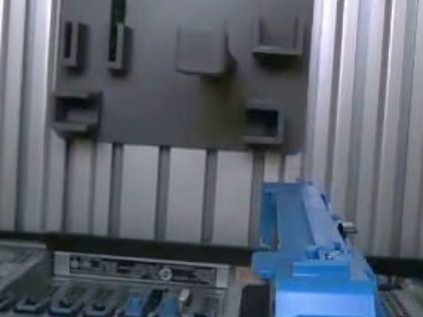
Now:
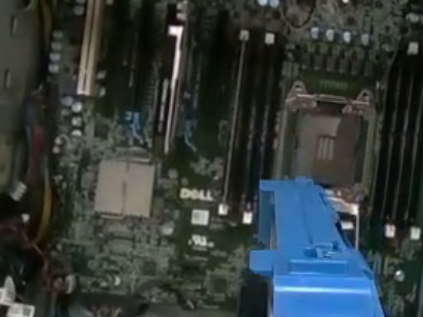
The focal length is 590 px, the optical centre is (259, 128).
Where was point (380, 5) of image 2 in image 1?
out of view
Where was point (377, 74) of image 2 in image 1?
out of view
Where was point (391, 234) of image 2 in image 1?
out of view
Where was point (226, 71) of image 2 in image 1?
out of view
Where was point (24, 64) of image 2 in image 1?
out of view
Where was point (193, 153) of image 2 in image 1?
out of view
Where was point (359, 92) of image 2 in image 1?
out of view
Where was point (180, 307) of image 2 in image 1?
out of view
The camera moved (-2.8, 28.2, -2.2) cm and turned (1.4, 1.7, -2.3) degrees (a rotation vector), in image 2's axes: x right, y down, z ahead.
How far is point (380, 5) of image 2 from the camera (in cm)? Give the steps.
Same point in image 1: out of view, so can't triangulate
Depth by eye ≈ 47.9 cm
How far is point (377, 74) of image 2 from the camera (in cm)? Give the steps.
Same point in image 1: out of view, so can't triangulate
Depth by eye ≈ 48.2 cm
